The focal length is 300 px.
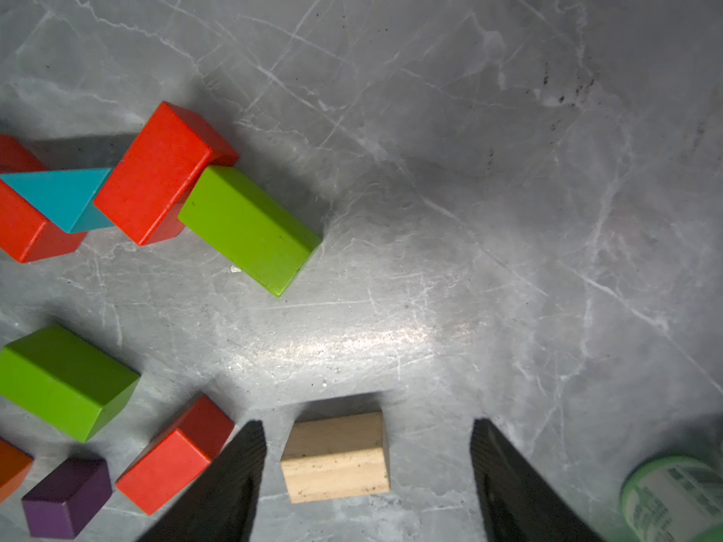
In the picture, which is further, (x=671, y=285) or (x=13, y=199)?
(x=671, y=285)

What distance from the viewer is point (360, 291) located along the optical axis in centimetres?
18.0

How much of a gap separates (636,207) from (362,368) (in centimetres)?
17.4

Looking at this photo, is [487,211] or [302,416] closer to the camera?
[487,211]

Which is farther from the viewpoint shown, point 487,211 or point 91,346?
point 91,346

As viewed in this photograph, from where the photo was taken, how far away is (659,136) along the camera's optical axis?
157mm

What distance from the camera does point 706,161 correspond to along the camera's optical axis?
0.160 m

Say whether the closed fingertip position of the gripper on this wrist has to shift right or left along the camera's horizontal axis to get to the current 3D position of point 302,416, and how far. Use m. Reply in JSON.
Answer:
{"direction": "left", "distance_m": 0.037}

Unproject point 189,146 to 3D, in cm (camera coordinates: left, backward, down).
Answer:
(7.8, -13.5, -5.3)

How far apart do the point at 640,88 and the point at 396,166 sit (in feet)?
0.409

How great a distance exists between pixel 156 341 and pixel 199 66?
153 millimetres

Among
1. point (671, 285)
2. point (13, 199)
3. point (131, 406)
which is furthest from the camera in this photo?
point (131, 406)

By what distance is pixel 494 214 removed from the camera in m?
0.168

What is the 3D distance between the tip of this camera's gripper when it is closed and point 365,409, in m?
0.109

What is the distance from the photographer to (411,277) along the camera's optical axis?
0.581 ft

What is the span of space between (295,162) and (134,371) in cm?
16.6

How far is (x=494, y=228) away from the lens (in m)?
0.170

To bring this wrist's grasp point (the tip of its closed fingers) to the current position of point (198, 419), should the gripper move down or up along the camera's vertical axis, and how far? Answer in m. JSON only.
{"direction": "down", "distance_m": 0.036}

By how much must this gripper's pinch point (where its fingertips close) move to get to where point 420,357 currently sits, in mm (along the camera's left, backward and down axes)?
(-38, -93, 0)

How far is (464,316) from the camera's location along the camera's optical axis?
0.598 ft

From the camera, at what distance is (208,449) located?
179mm

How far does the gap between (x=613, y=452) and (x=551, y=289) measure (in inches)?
4.55

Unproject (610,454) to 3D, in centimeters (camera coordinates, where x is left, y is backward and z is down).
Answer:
(-16.0, -20.1, 11.1)

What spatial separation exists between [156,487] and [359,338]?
148 mm

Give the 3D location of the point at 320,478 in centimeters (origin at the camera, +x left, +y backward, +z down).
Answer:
(2.4, -17.7, 11.2)

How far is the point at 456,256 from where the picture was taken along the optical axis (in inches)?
6.85

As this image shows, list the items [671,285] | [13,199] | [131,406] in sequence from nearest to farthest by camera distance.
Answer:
[13,199], [671,285], [131,406]
